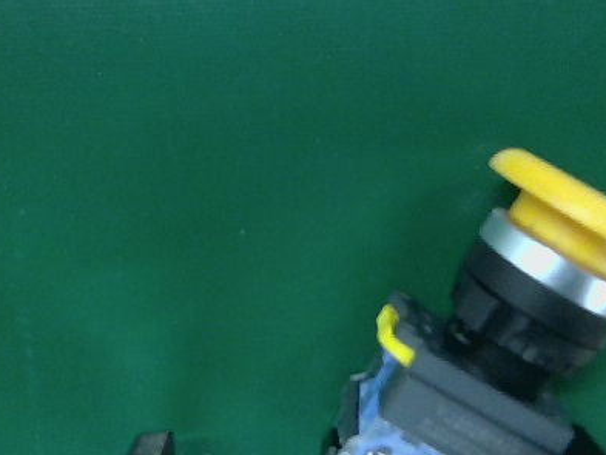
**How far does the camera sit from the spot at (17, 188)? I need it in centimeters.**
14.6cm

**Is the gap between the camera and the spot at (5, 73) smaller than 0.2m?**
yep

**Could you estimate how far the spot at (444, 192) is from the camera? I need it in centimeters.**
14.7cm

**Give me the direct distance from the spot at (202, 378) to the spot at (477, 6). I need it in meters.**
0.095m

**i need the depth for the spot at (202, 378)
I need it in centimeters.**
15.2cm

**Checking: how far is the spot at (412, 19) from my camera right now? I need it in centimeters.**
14.2cm

